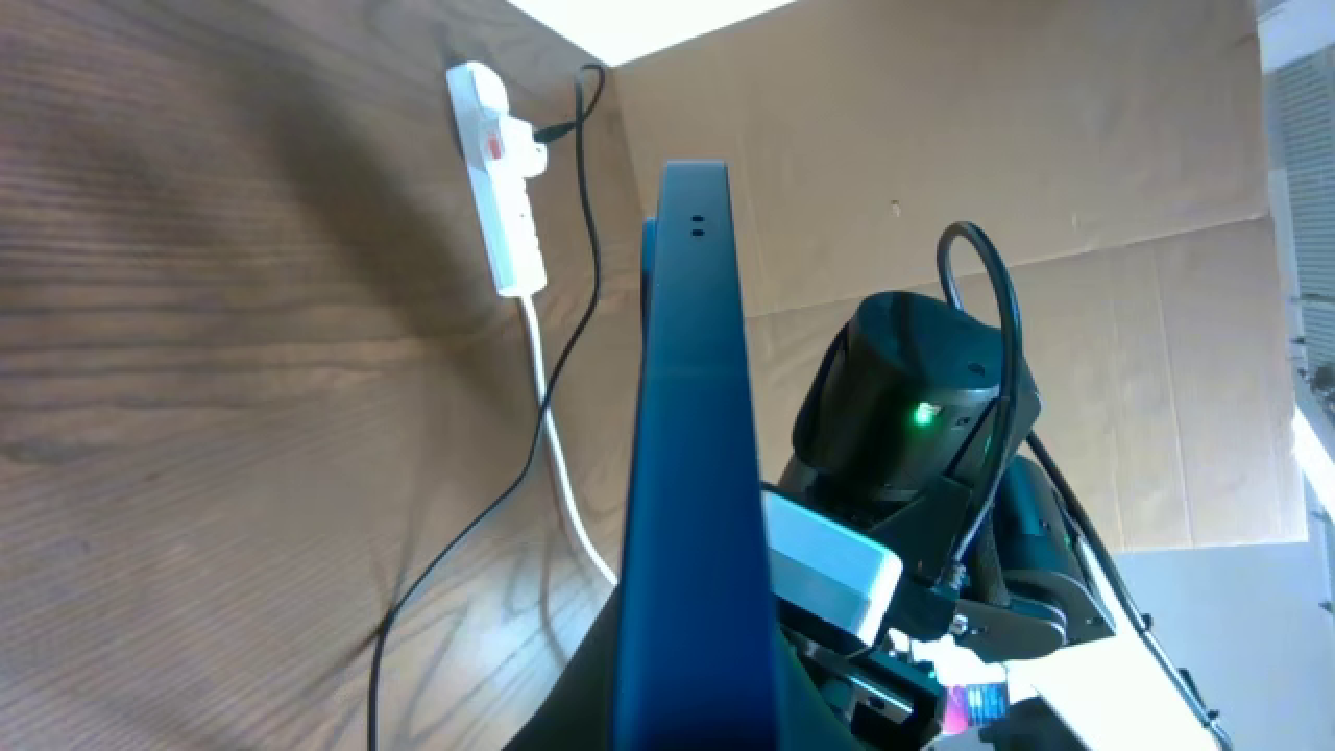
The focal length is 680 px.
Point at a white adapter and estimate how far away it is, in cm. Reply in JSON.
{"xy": [503, 153], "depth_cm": 57.5}
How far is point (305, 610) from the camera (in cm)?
37.2
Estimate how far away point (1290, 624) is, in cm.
251.9
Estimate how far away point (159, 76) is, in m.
0.34
